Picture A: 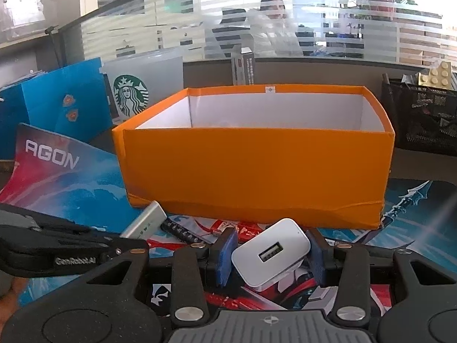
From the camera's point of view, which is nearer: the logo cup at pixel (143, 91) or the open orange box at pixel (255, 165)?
the open orange box

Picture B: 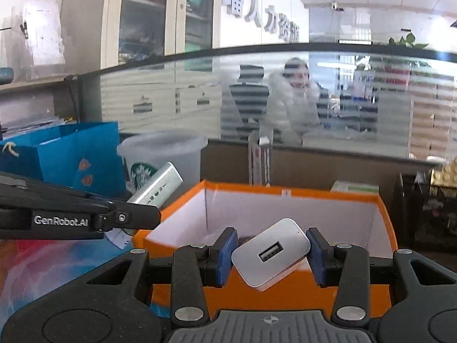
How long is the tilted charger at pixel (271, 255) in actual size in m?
0.036 m

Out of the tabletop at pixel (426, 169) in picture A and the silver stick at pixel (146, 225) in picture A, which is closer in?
the silver stick

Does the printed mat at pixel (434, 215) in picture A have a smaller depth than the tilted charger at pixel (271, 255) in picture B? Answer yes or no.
no

